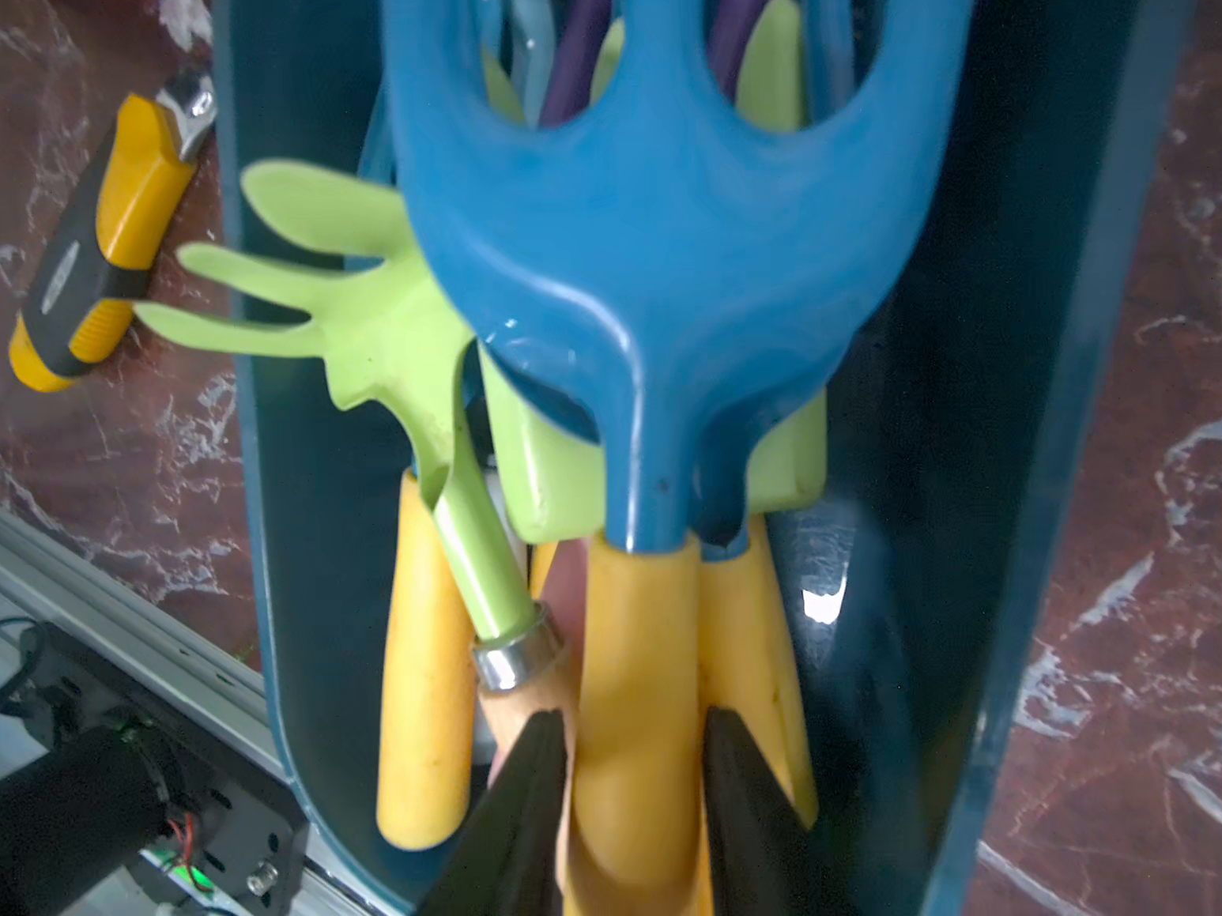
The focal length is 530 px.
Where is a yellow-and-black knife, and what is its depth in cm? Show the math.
Position in the image: (103, 246)
Edge pixels: (45, 391), (176, 74)
Size in the image = √((176 − 45)² + (391 − 74)²) = 343 px
Real size ≈ 14.3 cm
Depth = focal length × real size ÷ size in the image = 530 × 14.3 ÷ 343 = 22.1 cm
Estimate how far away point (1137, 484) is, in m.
0.129
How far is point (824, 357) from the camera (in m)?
0.080
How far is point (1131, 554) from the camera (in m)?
0.132
